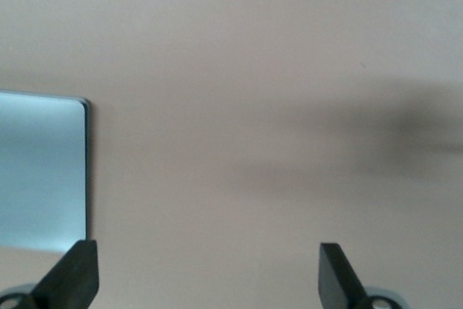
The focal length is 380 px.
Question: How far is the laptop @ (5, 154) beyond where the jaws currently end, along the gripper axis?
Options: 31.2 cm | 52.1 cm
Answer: 31.2 cm

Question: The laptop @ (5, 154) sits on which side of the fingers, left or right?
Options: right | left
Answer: left

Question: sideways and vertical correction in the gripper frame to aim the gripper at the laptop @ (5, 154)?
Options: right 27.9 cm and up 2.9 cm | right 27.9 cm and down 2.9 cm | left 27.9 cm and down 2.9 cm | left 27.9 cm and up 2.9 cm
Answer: left 27.9 cm and down 2.9 cm

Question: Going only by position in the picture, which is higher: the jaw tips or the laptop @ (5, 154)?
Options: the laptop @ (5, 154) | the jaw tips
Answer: the laptop @ (5, 154)

